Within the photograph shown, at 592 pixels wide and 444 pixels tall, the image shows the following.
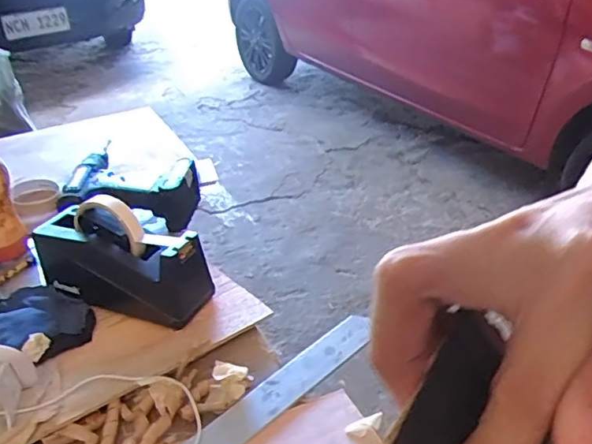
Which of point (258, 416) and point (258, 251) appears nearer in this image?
point (258, 416)

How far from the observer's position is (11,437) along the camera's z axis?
475 millimetres

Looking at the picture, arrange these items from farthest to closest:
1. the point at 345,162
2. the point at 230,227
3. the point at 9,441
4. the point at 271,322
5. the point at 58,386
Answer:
the point at 345,162 > the point at 230,227 > the point at 271,322 > the point at 58,386 > the point at 9,441

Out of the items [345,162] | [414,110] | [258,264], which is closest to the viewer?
[258,264]

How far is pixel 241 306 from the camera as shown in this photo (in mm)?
638

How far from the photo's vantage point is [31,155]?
1040mm

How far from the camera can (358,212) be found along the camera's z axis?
2212 mm

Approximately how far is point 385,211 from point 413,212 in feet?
0.358

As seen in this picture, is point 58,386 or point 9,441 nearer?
point 9,441

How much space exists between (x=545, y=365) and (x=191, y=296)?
1.579ft

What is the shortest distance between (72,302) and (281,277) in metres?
1.239

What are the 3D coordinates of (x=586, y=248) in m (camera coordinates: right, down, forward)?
(0.085, 0.008, 0.168)

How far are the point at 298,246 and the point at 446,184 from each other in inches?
28.19

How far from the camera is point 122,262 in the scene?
0.607 meters

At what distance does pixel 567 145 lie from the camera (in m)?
1.805

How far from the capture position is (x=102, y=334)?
606mm

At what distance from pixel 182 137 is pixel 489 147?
1.455 metres

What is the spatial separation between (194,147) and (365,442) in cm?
235.5

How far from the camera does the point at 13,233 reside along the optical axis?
745 mm

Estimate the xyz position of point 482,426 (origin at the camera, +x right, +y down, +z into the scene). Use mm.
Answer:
(55, 61, 169)

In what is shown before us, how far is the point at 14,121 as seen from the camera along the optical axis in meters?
2.027

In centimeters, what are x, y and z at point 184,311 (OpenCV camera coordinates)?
(-12.2, 9.7, 60.1)

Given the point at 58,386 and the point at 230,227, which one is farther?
the point at 230,227
